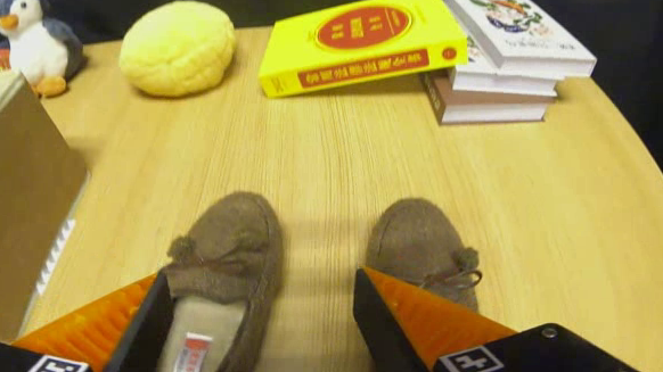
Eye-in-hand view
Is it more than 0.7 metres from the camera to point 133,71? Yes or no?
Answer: no
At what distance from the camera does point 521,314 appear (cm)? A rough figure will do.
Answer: Its depth is about 29 centimetres.
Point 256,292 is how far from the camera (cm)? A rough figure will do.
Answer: Around 25 centimetres.
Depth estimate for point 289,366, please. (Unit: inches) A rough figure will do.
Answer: Roughly 11 inches from the viewpoint.
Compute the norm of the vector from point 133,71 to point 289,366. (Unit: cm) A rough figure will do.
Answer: 44 centimetres
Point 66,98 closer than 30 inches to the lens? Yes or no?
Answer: yes
